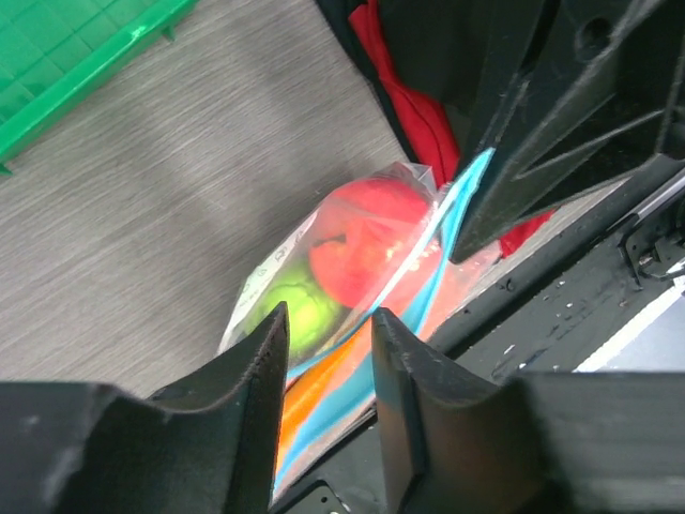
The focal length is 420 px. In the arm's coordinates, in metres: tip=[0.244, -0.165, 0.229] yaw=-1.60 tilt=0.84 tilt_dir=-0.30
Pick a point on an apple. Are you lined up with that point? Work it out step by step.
Apple: pixel (374, 233)
Where the gripper would land, going straight down: (281, 275)
Gap right in the image ≈ 0.042 m
Gap up in the image ≈ 0.026 m
Image right, in the arm's axes = (cos(yaw), sin(yaw)) = (cos(-1.60), sin(-1.60)) = (-0.029, -1.000)
Image up, in the arm's axes = (-sin(yaw), cos(yaw)) = (1.000, -0.029)
Move = gap right × image right + gap up × image up = 0.042 × (-0.029, -1.000) + 0.026 × (1.000, -0.029) = (0.025, -0.043) m
New position = tip + move = (0.244, -0.165) + (0.025, -0.043) = (0.269, -0.208) m
Length of the move = √(0.025² + (-0.043)²) = 0.050 m
Lined up (within 0.02 m)? 0.050 ≥ 0.02, so no
